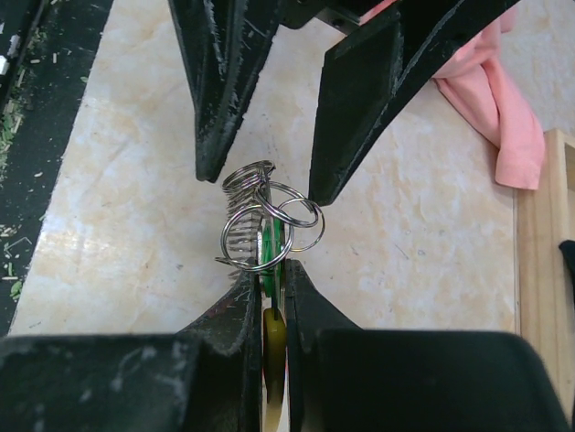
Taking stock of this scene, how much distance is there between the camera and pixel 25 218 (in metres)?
0.22

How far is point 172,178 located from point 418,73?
0.593 ft

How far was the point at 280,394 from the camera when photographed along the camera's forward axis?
0.380 feet

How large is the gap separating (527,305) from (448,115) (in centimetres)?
22.8

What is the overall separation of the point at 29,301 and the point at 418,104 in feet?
1.25

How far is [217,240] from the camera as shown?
0.26 meters

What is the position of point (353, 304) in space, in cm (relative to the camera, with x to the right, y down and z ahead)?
(5.6, 7.5, 30.4)

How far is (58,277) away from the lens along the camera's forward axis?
21.4 cm

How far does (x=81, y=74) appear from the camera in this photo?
0.827 ft

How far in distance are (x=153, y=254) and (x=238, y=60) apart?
0.17 meters

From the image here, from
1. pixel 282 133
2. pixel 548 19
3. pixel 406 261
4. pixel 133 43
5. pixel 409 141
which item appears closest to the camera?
pixel 133 43

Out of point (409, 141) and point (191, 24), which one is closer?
point (191, 24)

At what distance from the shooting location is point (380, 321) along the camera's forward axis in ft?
1.03

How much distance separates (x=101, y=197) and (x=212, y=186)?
74mm

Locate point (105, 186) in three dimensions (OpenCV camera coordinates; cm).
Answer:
(-11.9, -1.9, 23.4)

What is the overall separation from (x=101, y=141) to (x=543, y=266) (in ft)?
1.44

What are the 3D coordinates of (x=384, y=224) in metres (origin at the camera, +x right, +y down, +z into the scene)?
(0.091, 0.008, 0.335)

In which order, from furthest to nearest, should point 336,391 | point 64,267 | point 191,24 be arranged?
point 64,267 > point 191,24 > point 336,391

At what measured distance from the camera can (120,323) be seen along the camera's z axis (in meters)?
0.22

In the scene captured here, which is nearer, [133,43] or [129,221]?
[129,221]

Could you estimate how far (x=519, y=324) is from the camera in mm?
392

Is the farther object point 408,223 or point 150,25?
point 408,223

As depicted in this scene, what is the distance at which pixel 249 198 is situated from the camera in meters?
0.13
